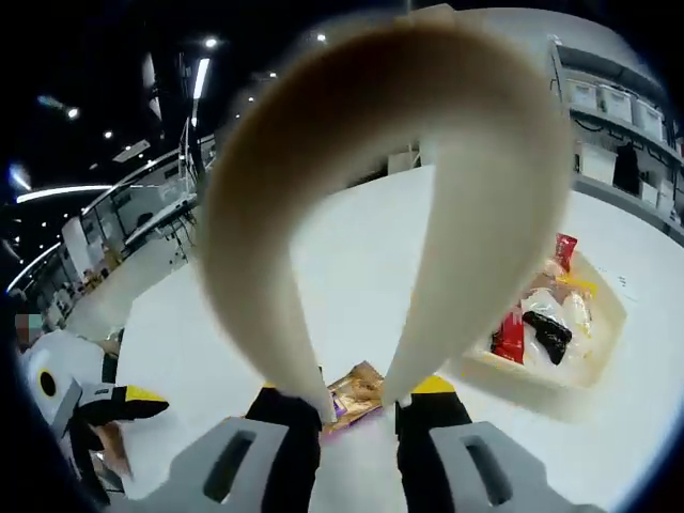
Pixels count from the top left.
Pixel <436, 392> is how far from the camera? Answer in centimetres.
~7.7 cm.
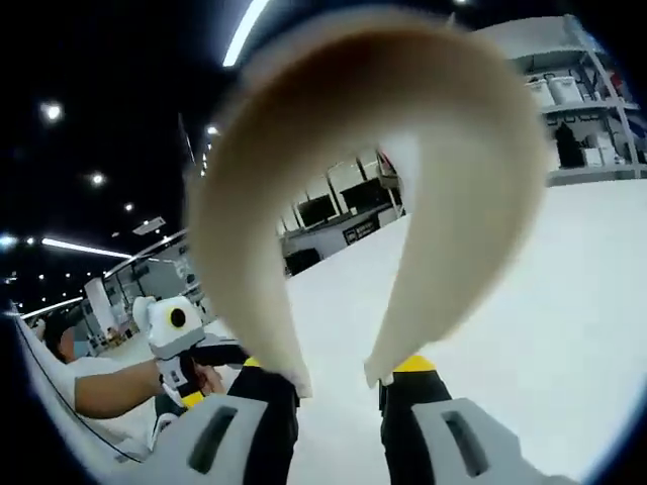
Pixel <347, 362> is how far from the camera? Answer in centimetres.
~24.0 cm.
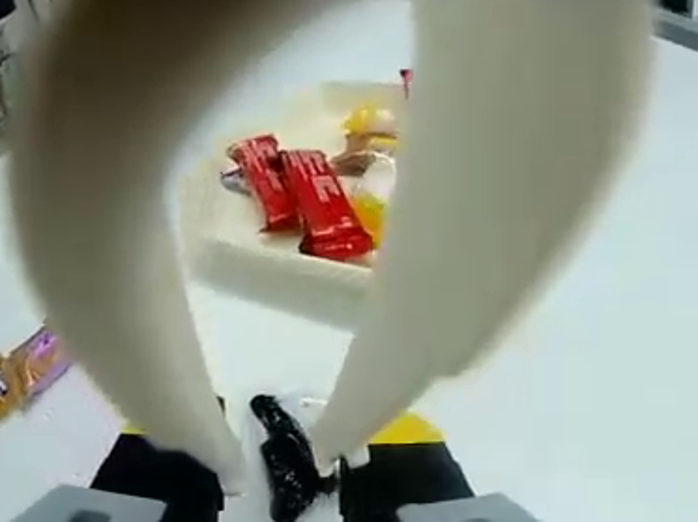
Pixel <324, 221> is how far from the camera? Answer in centimetres.
~19.3 cm.
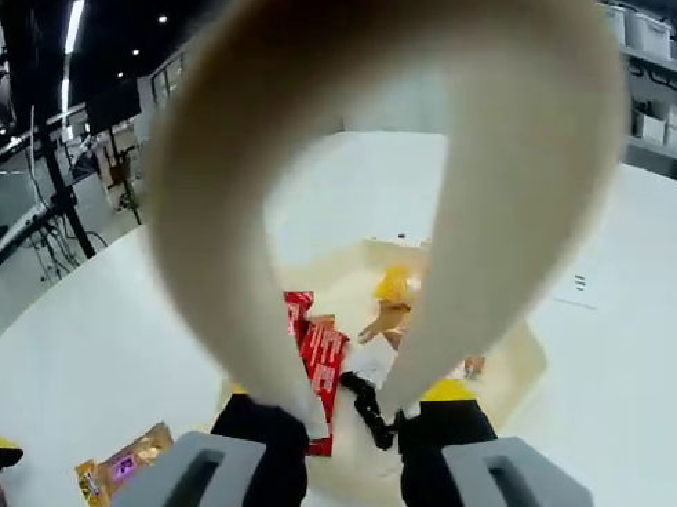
Pixel <315, 346> is how far from the camera? Answer in centimetres.
~17.9 cm.
